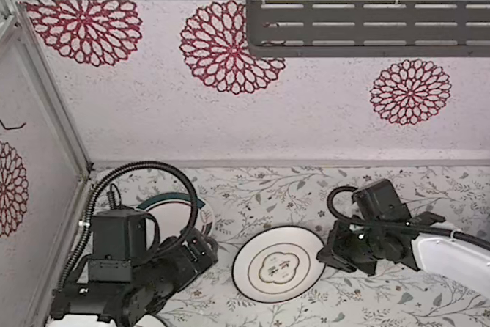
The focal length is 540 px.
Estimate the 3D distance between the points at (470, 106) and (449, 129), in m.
0.071
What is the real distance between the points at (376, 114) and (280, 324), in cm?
51.3
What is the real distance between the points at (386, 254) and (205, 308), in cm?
39.2
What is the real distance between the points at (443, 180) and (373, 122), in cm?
20.6
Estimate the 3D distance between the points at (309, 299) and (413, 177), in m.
0.391
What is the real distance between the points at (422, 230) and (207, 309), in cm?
45.7
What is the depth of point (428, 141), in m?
1.260
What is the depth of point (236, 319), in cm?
99.4
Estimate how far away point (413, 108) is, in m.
1.191
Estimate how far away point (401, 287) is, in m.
1.038
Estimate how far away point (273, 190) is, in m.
1.202
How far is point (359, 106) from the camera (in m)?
1.185
